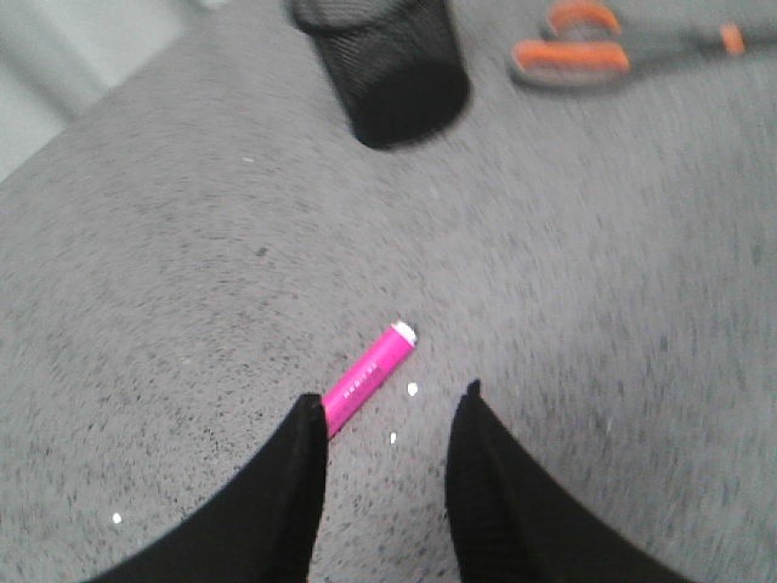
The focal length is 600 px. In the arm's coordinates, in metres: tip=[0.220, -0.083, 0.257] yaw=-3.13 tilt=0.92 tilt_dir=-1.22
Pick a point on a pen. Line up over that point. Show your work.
Pen: pixel (370, 375)
Where the gripper would land: (528, 521)
Gap right in the image ≈ -0.065 m
Gap up in the image ≈ 0.064 m
Image right, in the arm's axes = (cos(yaw), sin(yaw)) = (cos(-3.13), sin(-3.13)) = (-1.000, -0.012)
Image up, in the arm's axes = (-sin(yaw), cos(yaw)) = (0.012, -1.000)
Move = gap right * image right + gap up * image up = -0.065 * (-1.000, -0.012) + 0.064 * (0.012, -1.000) = (0.066, -0.063) m
New position = tip + move = (0.220, -0.083) + (0.066, -0.063) = (0.286, -0.146) m
Distance to move = sqrt(0.066^2 + (-0.063)^2) = 0.091 m
Lined up already (within 0.02 m)? 0.091 >= 0.02, so no
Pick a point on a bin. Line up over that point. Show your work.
Bin: pixel (395, 67)
Where the gripper would land: (528, 521)
Gap right in the image ≈ -0.040 m
Gap up in the image ≈ 0.215 m
Image right, in the arm's axes = (cos(yaw), sin(yaw)) = (cos(-3.13), sin(-3.13)) = (-1.000, -0.012)
Image up, in the arm's axes = (-sin(yaw), cos(yaw)) = (0.012, -1.000)
Move = gap right * image right + gap up * image up = -0.040 * (-1.000, -0.012) + 0.215 * (0.012, -1.000) = (0.043, -0.215) m
New position = tip + move = (0.220, -0.083) + (0.043, -0.215) = (0.263, -0.298) m
Distance to move = sqrt(0.043^2 + (-0.215)^2) = 0.219 m
Lined up already (within 0.02 m)? 0.219 >= 0.02, so no
